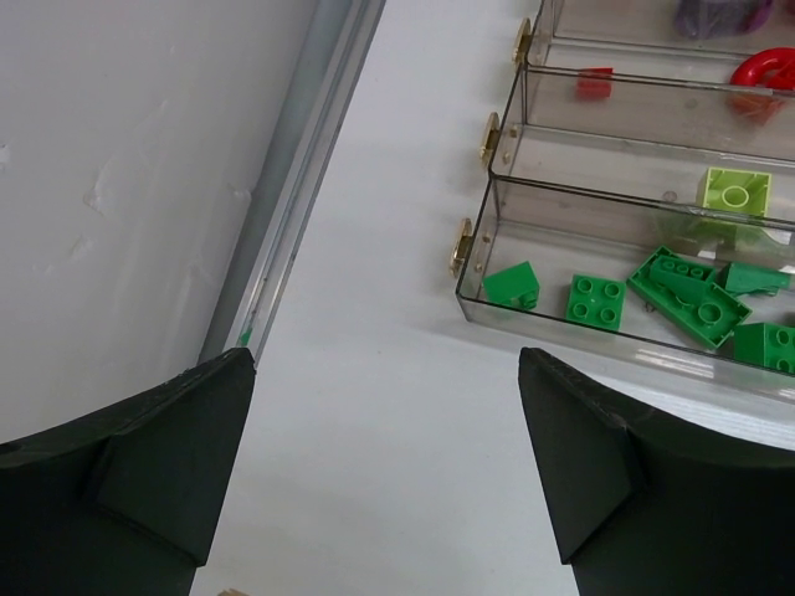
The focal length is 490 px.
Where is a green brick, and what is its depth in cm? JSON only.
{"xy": [594, 297], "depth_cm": 30.0}
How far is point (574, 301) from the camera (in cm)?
30.1
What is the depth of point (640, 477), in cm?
7.3
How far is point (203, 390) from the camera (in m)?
0.115
